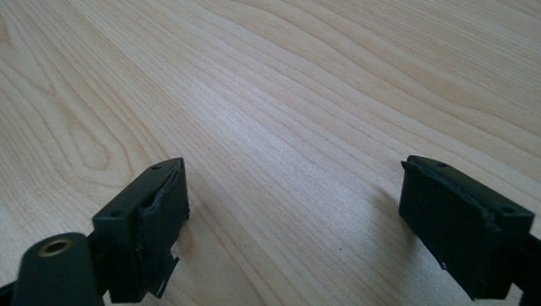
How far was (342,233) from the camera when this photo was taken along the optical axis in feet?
0.336

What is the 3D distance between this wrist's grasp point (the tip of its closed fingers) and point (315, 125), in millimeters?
25

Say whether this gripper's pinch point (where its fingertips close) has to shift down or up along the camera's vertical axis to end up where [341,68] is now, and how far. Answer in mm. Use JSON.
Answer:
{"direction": "up", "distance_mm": 50}

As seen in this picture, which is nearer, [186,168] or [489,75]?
[186,168]

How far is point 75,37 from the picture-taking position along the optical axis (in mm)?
150

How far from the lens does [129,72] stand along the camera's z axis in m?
0.138

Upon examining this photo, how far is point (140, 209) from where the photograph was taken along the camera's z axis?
6.3cm

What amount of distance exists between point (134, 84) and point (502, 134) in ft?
0.564

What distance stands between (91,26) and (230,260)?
151mm

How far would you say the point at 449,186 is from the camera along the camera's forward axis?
0.227 feet

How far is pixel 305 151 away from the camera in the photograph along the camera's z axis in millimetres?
119

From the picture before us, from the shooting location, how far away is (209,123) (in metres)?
0.125

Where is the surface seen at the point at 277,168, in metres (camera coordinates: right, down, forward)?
(0.003, 0.007, 0.115)

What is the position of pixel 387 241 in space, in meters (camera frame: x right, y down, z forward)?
(0.043, 0.033, 0.101)

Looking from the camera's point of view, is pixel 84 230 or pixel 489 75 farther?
pixel 489 75

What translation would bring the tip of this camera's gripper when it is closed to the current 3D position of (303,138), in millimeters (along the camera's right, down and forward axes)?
(6, -13, 9)

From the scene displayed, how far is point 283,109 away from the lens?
12.9 centimetres

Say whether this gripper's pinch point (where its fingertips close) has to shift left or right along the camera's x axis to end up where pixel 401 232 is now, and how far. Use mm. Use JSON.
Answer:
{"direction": "right", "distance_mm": 40}

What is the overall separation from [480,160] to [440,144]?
0.017 meters

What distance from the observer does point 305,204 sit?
0.108 m

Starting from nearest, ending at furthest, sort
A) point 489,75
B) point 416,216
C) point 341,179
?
point 416,216 < point 341,179 < point 489,75

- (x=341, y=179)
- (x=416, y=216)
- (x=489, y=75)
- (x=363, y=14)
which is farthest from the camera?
(x=363, y=14)

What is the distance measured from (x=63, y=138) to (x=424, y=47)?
0.182 metres

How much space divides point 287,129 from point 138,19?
11.2 centimetres

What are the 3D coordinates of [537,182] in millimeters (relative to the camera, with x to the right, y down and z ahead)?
(109, 12, 113)

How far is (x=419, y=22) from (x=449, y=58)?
3.0 cm

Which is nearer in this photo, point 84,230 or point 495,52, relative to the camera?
point 84,230
